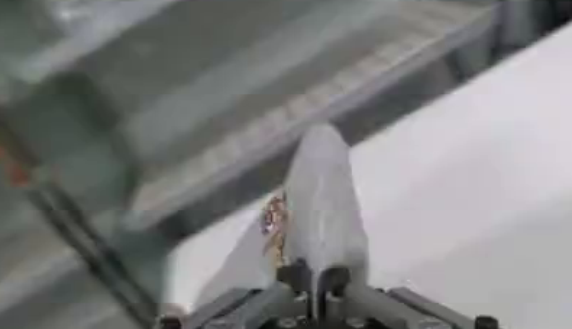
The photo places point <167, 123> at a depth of 1341 mm.
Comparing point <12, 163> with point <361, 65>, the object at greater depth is point <361, 65>.
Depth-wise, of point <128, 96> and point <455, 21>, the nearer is point <455, 21>.
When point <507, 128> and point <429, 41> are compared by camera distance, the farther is point <429, 41>.
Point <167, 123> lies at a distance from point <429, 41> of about 732 mm.
